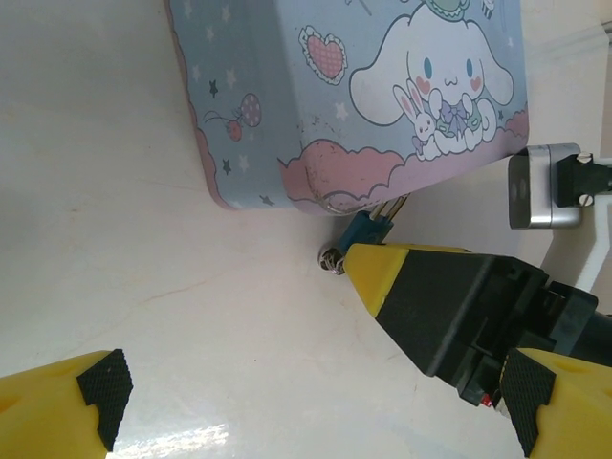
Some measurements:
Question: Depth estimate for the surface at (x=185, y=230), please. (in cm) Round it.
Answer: It's roughly 16 centimetres from the lens.

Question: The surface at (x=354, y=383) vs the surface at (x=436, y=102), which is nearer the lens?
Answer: Going with the surface at (x=436, y=102).

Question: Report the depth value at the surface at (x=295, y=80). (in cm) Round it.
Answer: Close to 11 centimetres.

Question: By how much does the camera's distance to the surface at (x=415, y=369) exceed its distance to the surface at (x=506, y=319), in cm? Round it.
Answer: The surface at (x=415, y=369) is farther by 12 centimetres.

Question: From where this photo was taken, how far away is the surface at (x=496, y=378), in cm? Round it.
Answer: About 16 centimetres.

